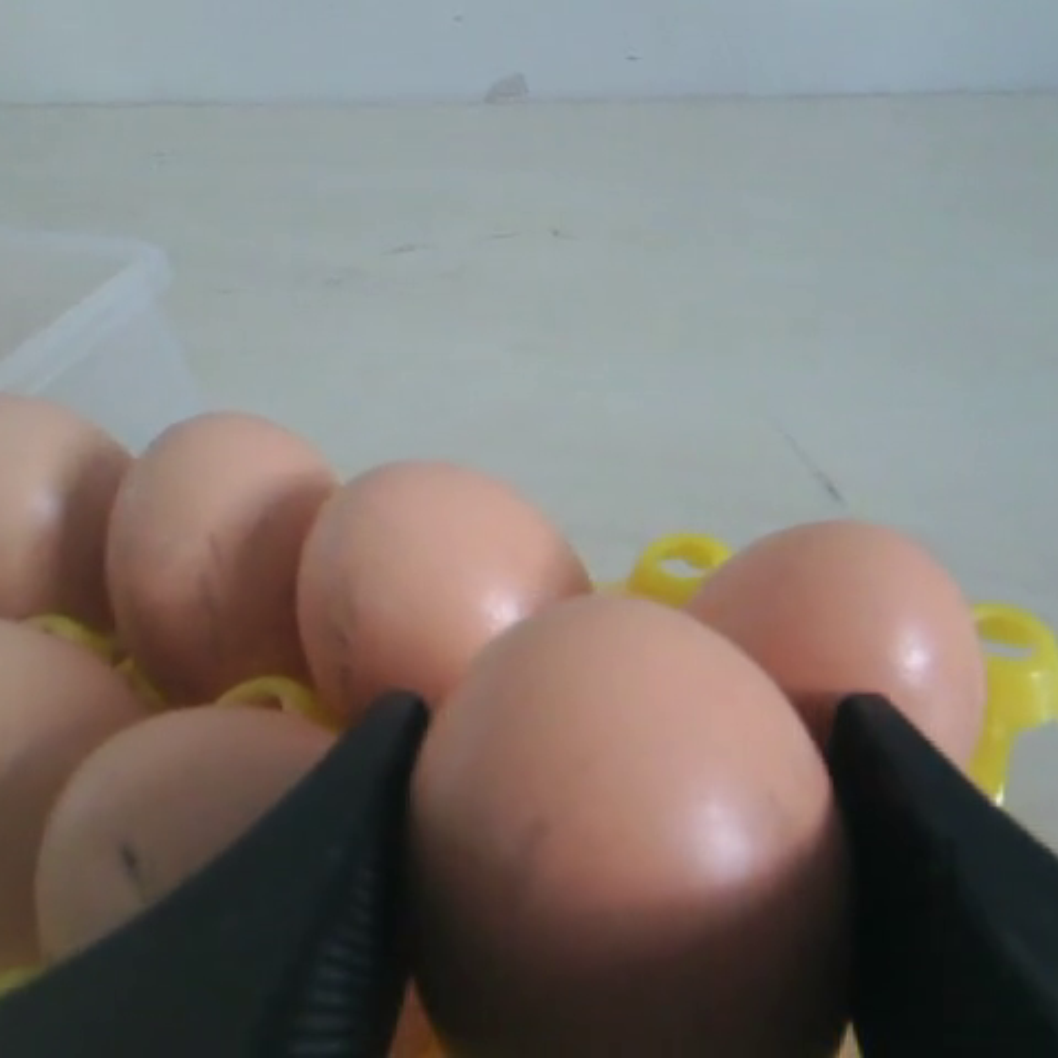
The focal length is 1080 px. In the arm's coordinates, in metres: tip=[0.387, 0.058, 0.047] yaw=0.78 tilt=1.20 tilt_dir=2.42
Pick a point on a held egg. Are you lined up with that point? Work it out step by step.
Held egg: pixel (622, 884)
Going straight down, the gripper lands at: (634, 768)
Gap right in the image ≈ 0.003 m
Gap up in the image ≈ -0.027 m
Image right, in the arm's axes = (cos(yaw), sin(yaw)) = (cos(0.78), sin(0.78)) = (0.711, 0.703)
Image up, in the arm's axes = (-sin(yaw), cos(yaw)) = (-0.703, 0.711)
Move = gap right * image right + gap up * image up = 0.003 * (0.711, 0.703) + (-0.027) * (-0.703, 0.711) = (0.021, -0.017) m
Goal = tip + move = (0.387, 0.058) + (0.021, -0.017) = (0.408, 0.041) m
Distance to move = sqrt(0.021^2 + (-0.017)^2) = 0.027 m
Lined up (within 0.02 m)? 0.027 >= 0.02, so no
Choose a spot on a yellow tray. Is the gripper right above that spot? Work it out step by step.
Yellow tray: pixel (1021, 671)
Going straight down, the gripper lands at: (634, 768)
Gap right in the image ≈ 0.049 m
Gap up in the image ≈ 0.026 m
Image right, in the arm's axes = (cos(yaw), sin(yaw)) = (cos(0.78), sin(0.78)) = (0.711, 0.703)
Image up, in the arm's axes = (-sin(yaw), cos(yaw)) = (-0.703, 0.711)
Move = gap right * image right + gap up * image up = 0.049 * (0.711, 0.703) + 0.026 * (-0.703, 0.711) = (0.017, 0.053) m
Goal = tip + move = (0.387, 0.058) + (0.017, 0.053) = (0.404, 0.111) m
Distance to move = sqrt(0.017^2 + 0.053^2) = 0.056 m
Lined up (within 0.02 m)? 0.056 >= 0.02, so no
